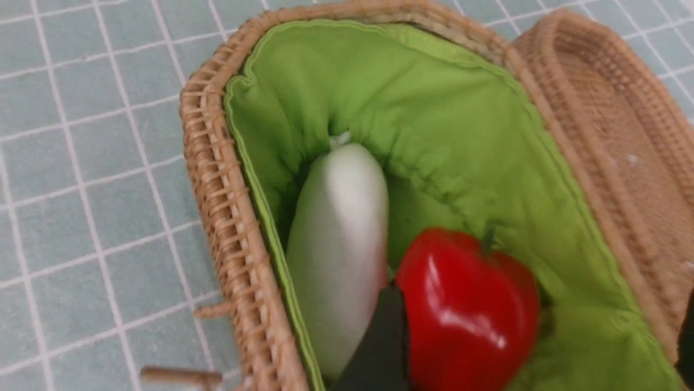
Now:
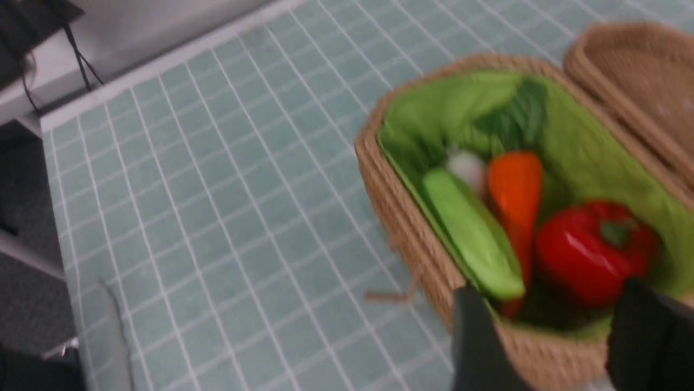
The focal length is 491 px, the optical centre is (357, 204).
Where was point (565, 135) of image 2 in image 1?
[505, 164]
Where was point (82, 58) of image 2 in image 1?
out of view
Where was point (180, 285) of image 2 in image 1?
out of view
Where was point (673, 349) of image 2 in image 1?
on the gripper
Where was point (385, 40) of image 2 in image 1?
out of view
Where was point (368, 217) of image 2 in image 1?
[188, 205]
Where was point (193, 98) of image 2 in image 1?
out of view
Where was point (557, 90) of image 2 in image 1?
[519, 97]
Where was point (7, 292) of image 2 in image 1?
out of view
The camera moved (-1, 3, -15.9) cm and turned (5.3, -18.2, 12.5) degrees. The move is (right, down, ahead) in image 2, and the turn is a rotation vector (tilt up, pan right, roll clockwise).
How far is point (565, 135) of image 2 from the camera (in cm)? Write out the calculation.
Match in image 1: (505, 164)
Lens distortion: small
Corrected for the turn = (505, 164) rotated by (-5.3, 18.2, -12.5) degrees = (687, 152)
Disparity in x = 687 - 565 = 122 px
Pixels from centre = 687 - 357 = 330 px
Depth = (focal length * move right - pixels from centre * move ahead) / disparity = (491 * (-1) - 330 * (-15.9)) / 122 = (-491 - (-5247)) / 122 = 4756 / 122 = 39.0 cm
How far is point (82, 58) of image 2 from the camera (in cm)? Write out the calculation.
Match in image 1: out of view, so can't triangulate
Estimated depth ~ 65.8 cm
